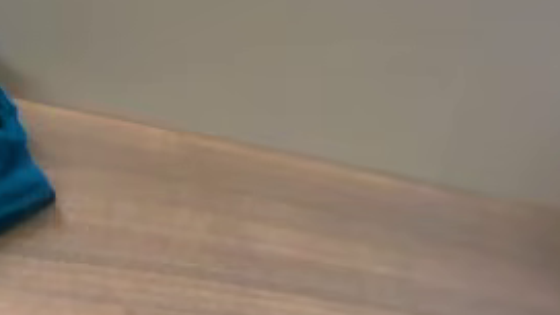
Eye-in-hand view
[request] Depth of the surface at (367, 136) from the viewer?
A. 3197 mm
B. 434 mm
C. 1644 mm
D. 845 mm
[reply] D. 845 mm
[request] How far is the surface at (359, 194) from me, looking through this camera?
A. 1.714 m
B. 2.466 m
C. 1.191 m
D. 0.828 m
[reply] D. 0.828 m
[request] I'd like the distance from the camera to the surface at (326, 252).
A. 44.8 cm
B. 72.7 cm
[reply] B. 72.7 cm
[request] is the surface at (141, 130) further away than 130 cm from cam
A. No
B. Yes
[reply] A. No
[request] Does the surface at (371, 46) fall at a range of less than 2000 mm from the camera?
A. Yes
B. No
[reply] A. Yes
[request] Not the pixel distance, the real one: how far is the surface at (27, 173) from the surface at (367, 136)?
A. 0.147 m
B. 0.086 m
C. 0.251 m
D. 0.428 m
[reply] D. 0.428 m
